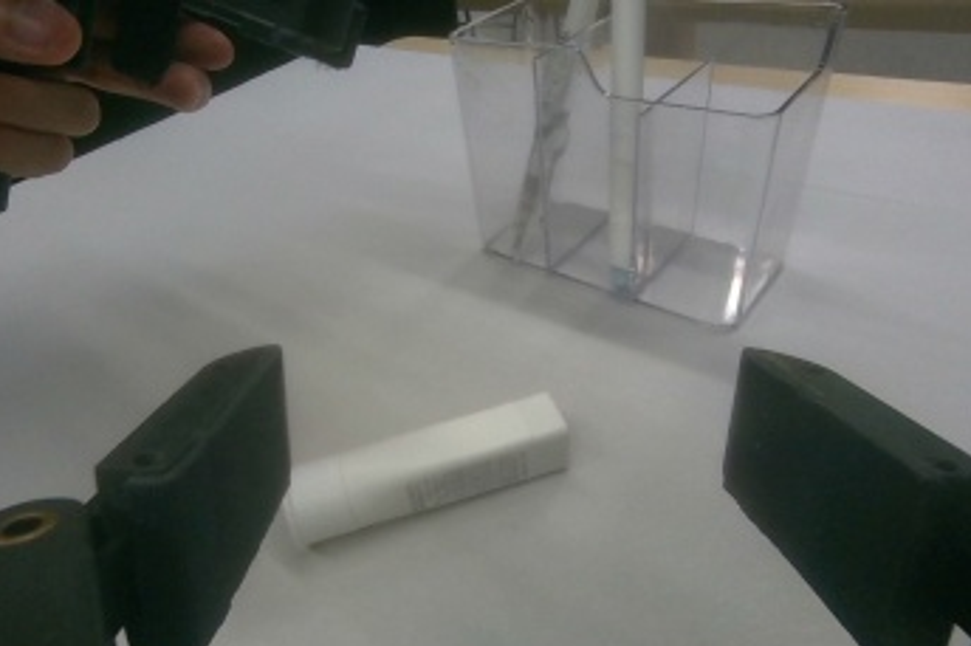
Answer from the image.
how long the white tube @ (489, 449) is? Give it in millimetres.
87
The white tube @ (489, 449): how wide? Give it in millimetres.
24
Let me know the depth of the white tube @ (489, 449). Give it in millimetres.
187
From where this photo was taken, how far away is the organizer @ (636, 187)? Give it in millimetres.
224
